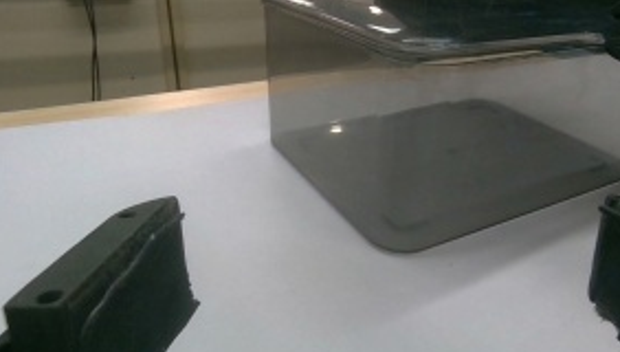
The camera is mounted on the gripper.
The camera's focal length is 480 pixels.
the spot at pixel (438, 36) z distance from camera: 20.6 centimetres.
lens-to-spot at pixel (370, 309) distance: 20.7 centimetres.
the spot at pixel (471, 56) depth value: 19.6 centimetres.
